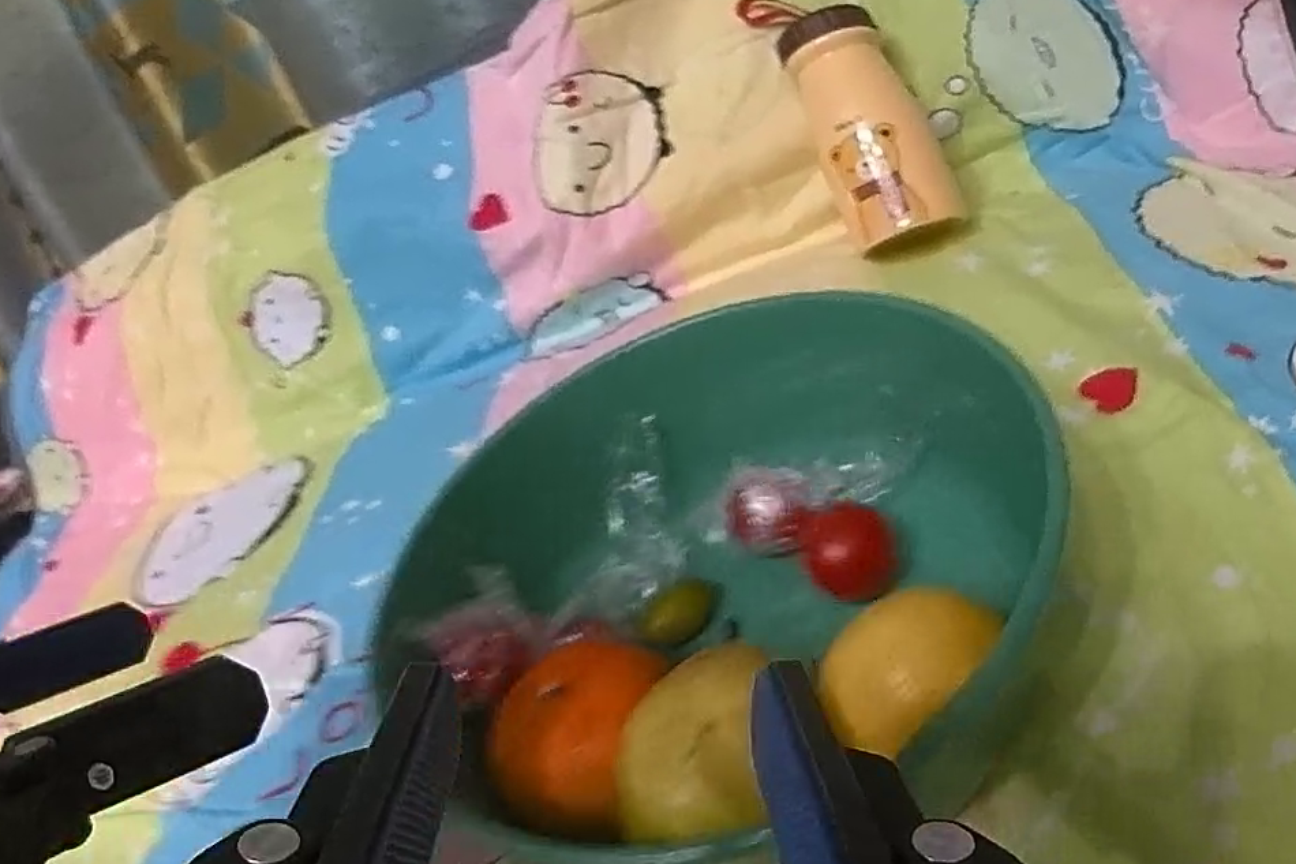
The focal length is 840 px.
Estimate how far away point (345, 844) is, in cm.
7.5
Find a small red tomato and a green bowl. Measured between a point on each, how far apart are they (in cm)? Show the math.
Small red tomato: pixel (846, 539), depth ≈ 26.0 cm
Green bowl: pixel (786, 378), depth ≈ 29.9 cm
Gap in the image plane ≈ 5.6 cm
Depth gap = 29.9 − 26.0 = 3.9 cm
Distance = √(gap in the image plane² + depth gap²) = √(5.6² + 3.9²) = 6.8 cm
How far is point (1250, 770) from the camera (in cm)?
16.2
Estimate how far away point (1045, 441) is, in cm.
18.3
